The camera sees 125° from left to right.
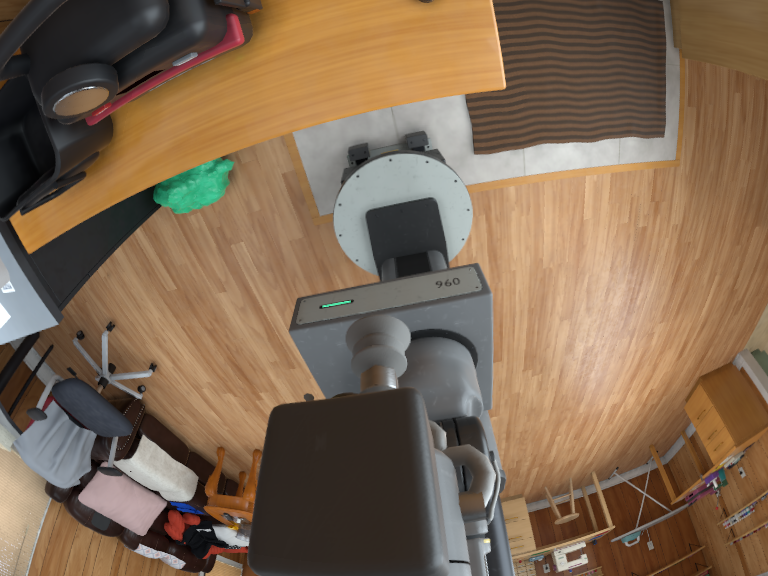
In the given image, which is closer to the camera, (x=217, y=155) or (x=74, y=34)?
(x=74, y=34)

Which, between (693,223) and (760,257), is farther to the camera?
(760,257)

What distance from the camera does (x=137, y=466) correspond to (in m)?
1.810

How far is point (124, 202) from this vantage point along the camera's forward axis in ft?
3.092

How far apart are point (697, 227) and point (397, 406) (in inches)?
84.48

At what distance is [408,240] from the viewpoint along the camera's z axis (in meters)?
1.090

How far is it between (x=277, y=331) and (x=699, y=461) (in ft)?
15.225

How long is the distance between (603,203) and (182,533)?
3897mm

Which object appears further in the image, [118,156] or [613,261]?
[613,261]

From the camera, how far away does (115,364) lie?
6.047 feet

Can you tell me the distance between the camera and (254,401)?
2.027 m

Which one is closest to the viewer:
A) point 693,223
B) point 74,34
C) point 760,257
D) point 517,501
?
point 74,34

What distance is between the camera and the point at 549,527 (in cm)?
329.1

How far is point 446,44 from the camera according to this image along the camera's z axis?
0.367 meters

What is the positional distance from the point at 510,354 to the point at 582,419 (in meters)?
1.239

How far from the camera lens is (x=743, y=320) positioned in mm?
1840

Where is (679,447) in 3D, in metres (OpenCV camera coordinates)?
(3.773, 2.036, 3.053)

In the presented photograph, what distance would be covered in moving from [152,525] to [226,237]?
2781mm

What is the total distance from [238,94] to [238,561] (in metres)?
5.349

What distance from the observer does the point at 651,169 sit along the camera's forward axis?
1.182m

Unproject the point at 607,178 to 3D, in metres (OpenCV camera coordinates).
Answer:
(0.934, -0.458, 1.221)

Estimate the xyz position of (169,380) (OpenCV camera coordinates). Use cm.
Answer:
(-137.4, 59.2, 191.9)

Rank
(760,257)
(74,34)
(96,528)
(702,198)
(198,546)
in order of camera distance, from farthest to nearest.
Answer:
(198,546) > (96,528) > (760,257) > (702,198) > (74,34)
